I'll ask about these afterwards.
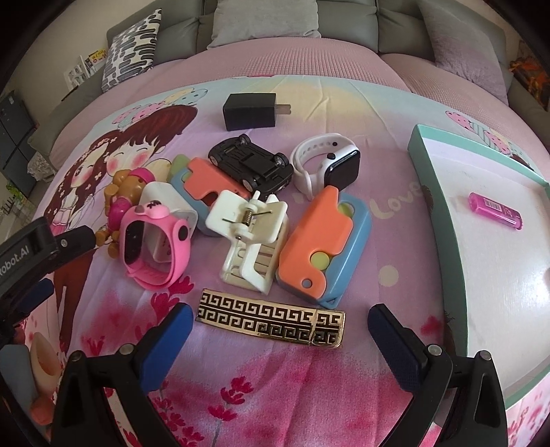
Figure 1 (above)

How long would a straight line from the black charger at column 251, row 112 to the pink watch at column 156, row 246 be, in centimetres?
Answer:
roughly 14.9 centimetres
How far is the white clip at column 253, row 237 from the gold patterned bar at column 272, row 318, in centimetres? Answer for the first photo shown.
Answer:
roughly 4.3 centimetres
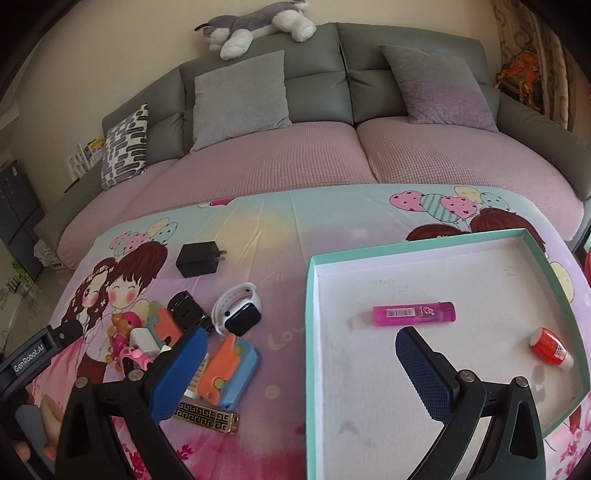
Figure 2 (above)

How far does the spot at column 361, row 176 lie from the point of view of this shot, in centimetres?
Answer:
roughly 43.6 centimetres
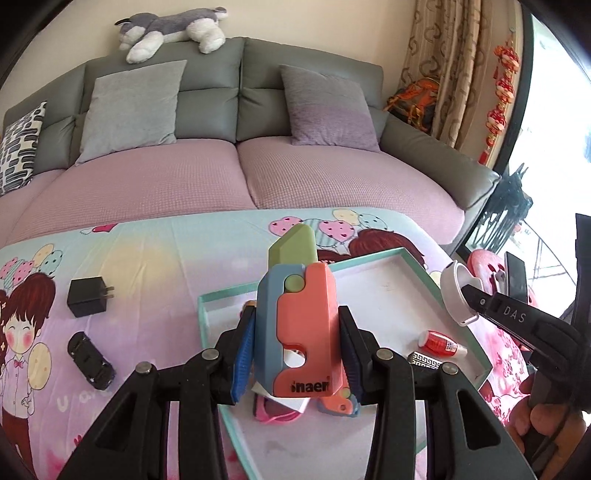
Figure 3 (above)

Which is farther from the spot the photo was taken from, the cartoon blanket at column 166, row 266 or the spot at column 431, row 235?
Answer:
the spot at column 431, row 235
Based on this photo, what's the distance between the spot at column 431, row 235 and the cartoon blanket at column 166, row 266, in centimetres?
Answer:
roughly 74.8 centimetres
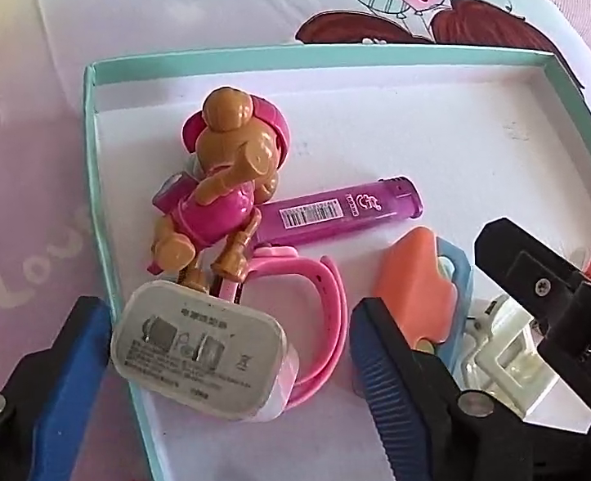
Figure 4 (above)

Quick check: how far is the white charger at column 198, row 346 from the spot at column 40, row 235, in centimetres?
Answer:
roughly 9.8 centimetres
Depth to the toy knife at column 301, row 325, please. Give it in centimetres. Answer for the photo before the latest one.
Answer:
roughly 10.0 centimetres
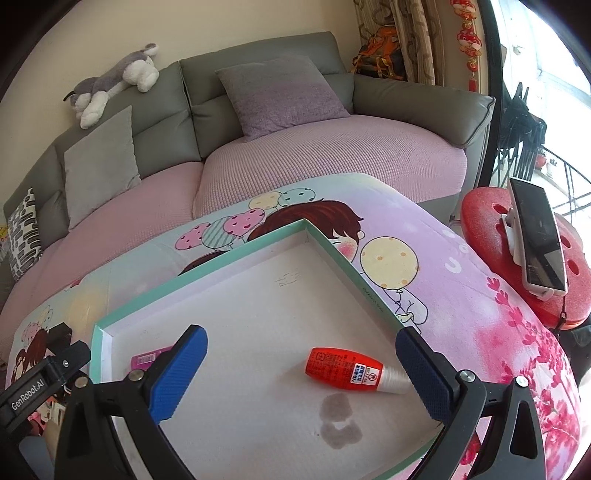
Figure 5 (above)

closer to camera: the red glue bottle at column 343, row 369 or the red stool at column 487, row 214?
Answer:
the red glue bottle
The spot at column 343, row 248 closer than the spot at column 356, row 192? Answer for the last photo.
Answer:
yes
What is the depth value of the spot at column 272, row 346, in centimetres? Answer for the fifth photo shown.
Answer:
roughly 17.9 centimetres
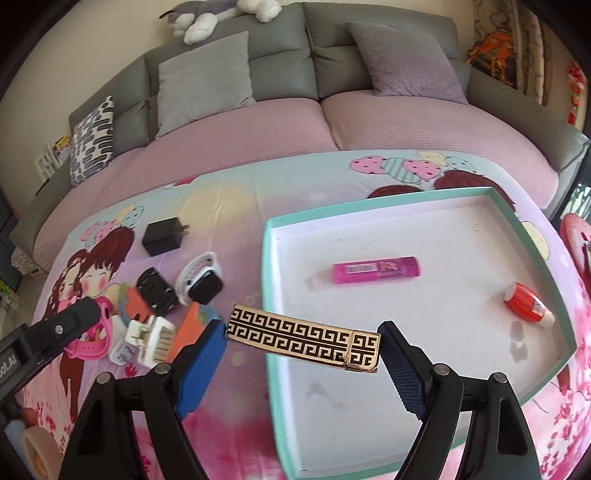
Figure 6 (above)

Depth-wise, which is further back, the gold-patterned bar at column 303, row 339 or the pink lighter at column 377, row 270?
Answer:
the pink lighter
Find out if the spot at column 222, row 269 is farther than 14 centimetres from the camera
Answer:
yes
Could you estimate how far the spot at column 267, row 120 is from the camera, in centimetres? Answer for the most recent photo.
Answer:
roughly 52.2 centimetres
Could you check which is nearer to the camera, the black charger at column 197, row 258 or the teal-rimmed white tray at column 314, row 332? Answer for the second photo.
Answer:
the teal-rimmed white tray
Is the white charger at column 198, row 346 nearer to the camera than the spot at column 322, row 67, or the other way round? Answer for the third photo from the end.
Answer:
the white charger at column 198, row 346
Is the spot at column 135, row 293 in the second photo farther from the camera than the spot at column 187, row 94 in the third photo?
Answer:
no
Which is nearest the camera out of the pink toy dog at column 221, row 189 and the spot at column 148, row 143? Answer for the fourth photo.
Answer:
the pink toy dog at column 221, row 189
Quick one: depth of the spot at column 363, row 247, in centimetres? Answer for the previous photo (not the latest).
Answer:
roughly 23.4 centimetres
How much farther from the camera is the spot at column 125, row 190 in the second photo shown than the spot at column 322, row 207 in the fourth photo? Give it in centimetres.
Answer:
53.0 centimetres
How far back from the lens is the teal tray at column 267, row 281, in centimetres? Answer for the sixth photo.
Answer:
roughly 18.7 centimetres
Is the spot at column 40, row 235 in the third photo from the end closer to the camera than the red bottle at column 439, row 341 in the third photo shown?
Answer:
yes
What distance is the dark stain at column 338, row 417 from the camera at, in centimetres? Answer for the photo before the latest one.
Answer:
roughly 13.1 centimetres
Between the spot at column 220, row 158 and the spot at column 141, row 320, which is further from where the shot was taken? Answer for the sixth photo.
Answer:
the spot at column 220, row 158
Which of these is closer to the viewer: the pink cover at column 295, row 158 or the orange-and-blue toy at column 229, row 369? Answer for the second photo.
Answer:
the orange-and-blue toy
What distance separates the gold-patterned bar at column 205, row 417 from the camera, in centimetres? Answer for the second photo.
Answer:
roughly 15.3 centimetres
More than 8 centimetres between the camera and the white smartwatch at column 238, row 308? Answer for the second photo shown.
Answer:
yes
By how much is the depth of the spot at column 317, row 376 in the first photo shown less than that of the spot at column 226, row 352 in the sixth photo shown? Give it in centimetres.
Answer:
8.7 centimetres
